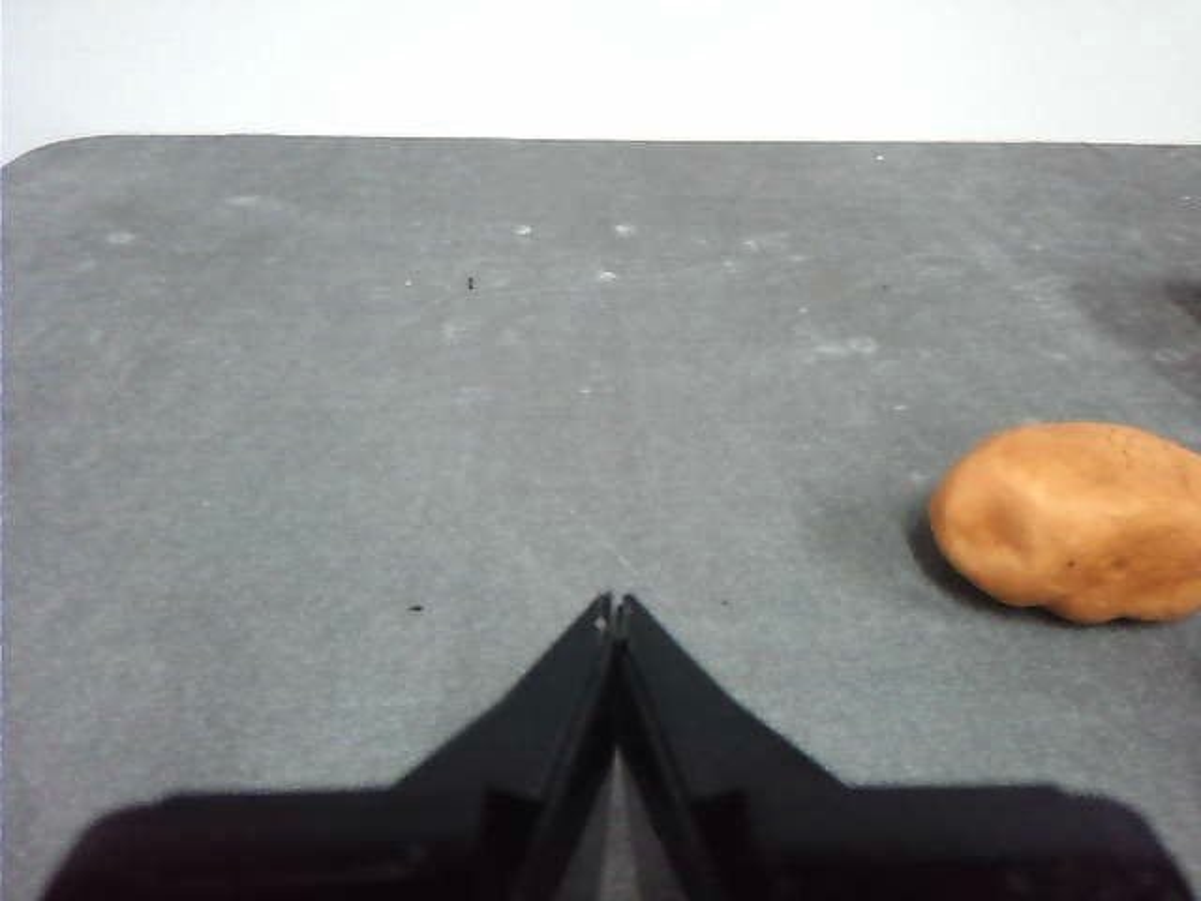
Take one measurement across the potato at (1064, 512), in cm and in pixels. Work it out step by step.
Actual size ≈ 6.1 cm
Opposite edges: (1064, 423), (1064, 618)
Size in pixels = 618 − 423 = 195 px
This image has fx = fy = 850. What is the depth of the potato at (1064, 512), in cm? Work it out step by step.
Depth = focal length × actual size / size in pixels = 850 × 6.1 / 195 = 26.6 cm
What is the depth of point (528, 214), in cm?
56.0
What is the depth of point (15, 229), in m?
0.515
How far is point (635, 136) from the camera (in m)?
0.697
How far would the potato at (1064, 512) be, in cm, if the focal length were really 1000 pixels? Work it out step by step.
Depth = focal length × actual size / size in pixels = 1000 × 6.1 / 195 = 31.3 cm
